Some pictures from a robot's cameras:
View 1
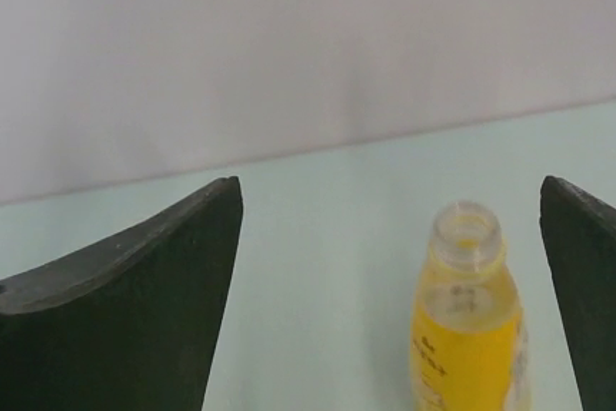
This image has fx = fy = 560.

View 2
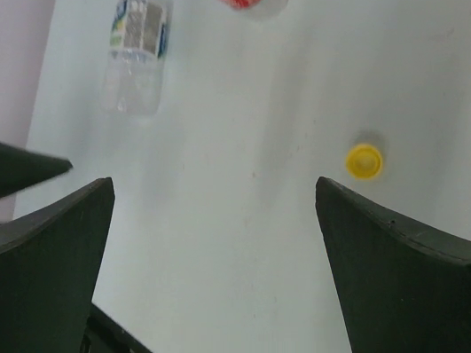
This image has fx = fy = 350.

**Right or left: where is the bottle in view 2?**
Left

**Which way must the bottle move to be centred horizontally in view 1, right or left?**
Left

